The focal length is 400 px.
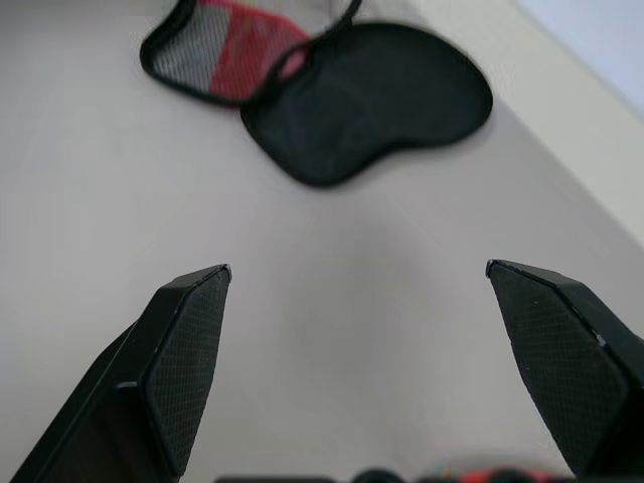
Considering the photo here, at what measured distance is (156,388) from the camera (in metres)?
0.06

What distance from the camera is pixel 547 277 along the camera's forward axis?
83 mm

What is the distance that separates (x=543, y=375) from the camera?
0.261 feet

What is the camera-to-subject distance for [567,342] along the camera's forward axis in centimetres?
7.2

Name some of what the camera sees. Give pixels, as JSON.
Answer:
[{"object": "case", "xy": [372, 96]}]

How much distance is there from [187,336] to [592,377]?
2.78 inches

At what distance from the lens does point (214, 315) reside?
93mm

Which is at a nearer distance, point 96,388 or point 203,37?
point 96,388

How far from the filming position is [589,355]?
66mm

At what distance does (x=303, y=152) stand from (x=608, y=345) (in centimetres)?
27.3

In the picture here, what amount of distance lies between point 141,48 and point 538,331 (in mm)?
367

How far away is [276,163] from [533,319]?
252 millimetres

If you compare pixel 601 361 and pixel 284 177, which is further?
pixel 284 177

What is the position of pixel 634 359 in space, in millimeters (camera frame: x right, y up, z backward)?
(49, -18, -61)

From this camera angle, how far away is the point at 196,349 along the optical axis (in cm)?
7.9

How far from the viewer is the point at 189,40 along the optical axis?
35.0 cm

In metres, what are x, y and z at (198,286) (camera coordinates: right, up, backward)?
(-0.024, -0.009, -0.082)
